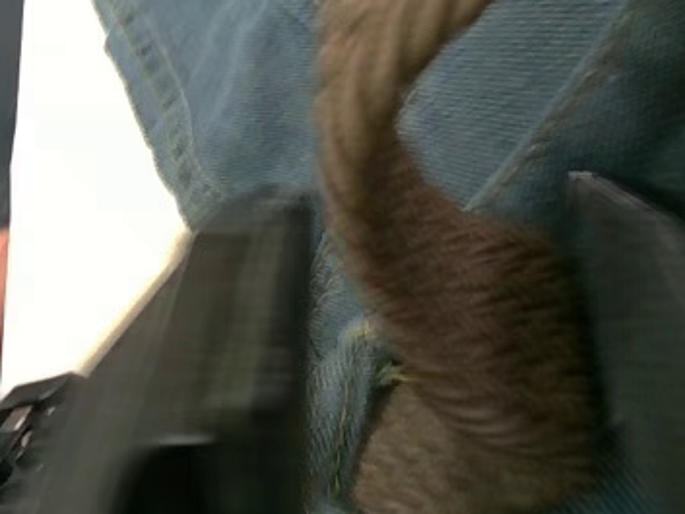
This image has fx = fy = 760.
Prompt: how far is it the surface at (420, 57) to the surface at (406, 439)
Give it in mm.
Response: 59 mm

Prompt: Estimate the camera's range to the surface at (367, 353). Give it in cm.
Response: 11.4 cm

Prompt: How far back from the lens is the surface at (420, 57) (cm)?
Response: 6.5 cm

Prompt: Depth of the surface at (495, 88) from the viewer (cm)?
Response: 11.6 cm

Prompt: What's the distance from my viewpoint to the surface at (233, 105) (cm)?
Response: 19.8 cm

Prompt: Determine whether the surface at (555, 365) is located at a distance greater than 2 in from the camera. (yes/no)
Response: yes

